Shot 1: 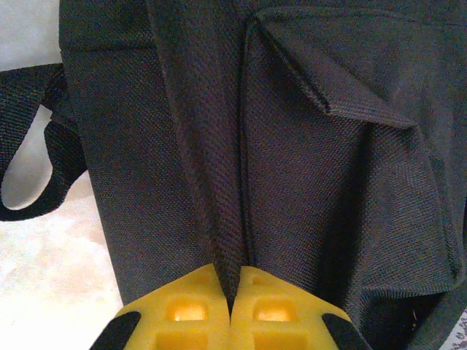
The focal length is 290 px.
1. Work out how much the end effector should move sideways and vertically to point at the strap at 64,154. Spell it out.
left by eight centimetres, up by two centimetres
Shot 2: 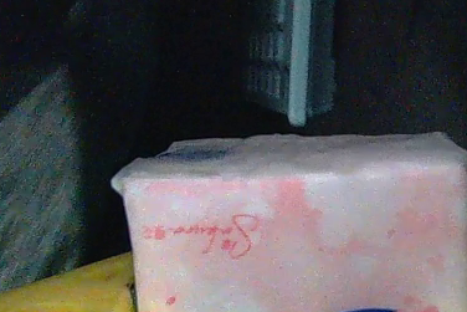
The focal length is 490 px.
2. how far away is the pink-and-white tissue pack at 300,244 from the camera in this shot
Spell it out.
six centimetres
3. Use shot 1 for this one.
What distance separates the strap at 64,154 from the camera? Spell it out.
thirteen centimetres
